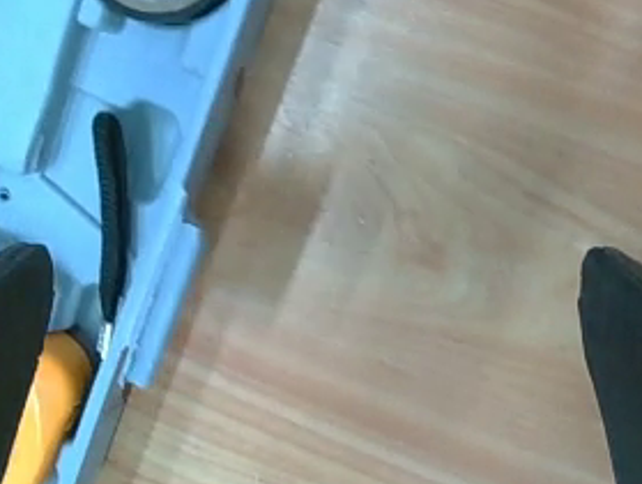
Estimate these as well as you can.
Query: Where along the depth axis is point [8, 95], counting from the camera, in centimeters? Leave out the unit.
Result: 21.6
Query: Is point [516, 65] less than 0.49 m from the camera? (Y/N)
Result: Y
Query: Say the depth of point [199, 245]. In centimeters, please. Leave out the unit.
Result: 20.8
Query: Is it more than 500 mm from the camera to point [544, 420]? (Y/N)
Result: N
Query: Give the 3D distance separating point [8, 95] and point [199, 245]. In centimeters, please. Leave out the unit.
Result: 6.0
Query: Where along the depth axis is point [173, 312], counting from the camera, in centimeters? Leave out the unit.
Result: 21.4
